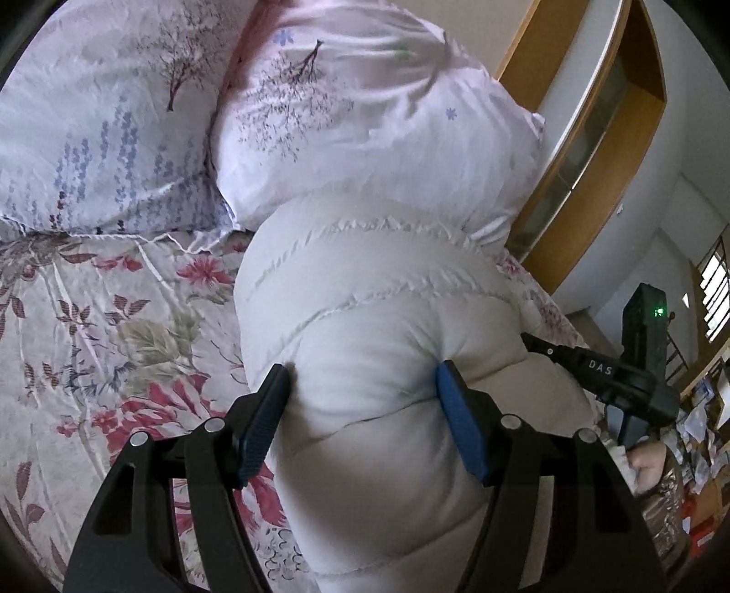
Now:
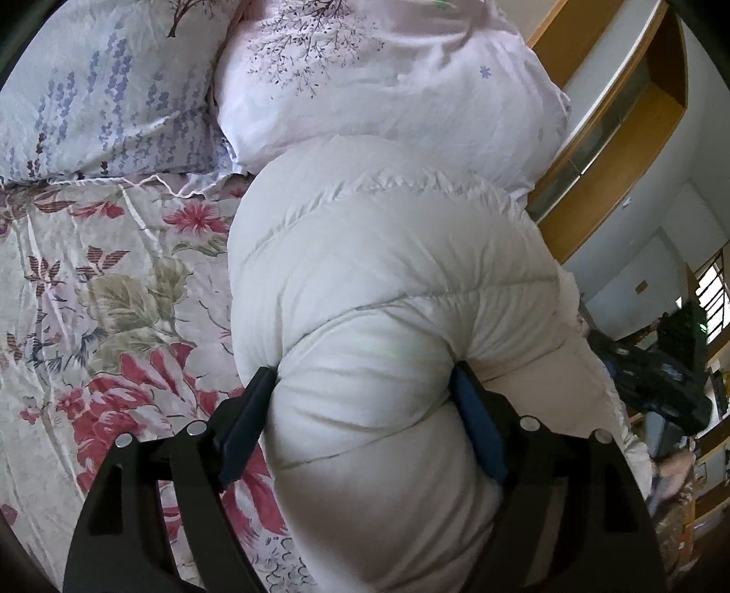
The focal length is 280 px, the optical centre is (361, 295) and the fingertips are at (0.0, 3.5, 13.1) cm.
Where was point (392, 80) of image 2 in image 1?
[364, 137]
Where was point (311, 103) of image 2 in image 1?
[295, 166]
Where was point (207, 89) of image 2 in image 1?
[205, 155]
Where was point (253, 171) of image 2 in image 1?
[251, 228]
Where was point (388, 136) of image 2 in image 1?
[364, 189]
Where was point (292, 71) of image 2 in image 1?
[276, 138]
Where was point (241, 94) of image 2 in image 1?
[234, 161]
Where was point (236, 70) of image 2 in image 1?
[228, 138]
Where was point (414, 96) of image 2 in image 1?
[385, 149]
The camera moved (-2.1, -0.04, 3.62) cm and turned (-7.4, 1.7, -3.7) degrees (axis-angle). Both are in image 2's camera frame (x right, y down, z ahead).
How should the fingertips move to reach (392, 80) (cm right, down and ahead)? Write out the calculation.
Match in image 1: (364, 137)
Lens distortion: too large to triangulate
Estimated depth ≈ 19.4 cm
Right of the camera ≈ 2.8 cm
Down from the camera ≈ -19.2 cm
From the fingertips = (right, down, depth) - fingertips = (2.8, -19.2, 19.4) - (0.0, 3.5, 13.1) = (2.8, -22.7, 6.3) cm
Would closing now pinch that exact spot? no
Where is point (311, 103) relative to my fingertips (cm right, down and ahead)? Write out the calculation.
Match in image 1: (295, 166)
Lens distortion: too large to triangulate
Estimated depth ≈ 18.7 cm
Right of the camera ≈ -4.1 cm
Down from the camera ≈ -15.7 cm
From the fingertips = (right, down, depth) - fingertips = (-4.1, -15.7, 18.7) - (0.0, 3.5, 13.1) = (-4.1, -19.2, 5.6) cm
Would closing now pinch that exact spot? no
